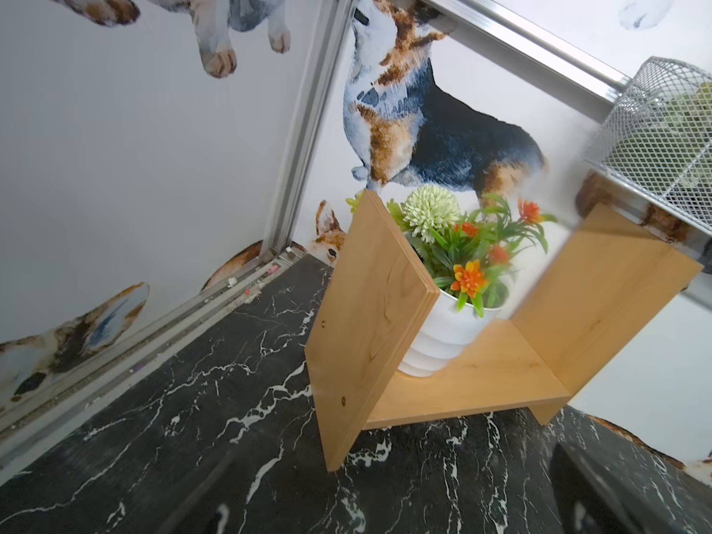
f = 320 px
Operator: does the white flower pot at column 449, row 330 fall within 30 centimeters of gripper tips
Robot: yep
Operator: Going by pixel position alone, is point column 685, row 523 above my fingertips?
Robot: nope
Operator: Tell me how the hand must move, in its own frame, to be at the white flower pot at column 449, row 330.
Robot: right 4.3 centimeters, down 8.8 centimeters, forward 18.6 centimeters
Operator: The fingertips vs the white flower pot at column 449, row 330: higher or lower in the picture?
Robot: lower
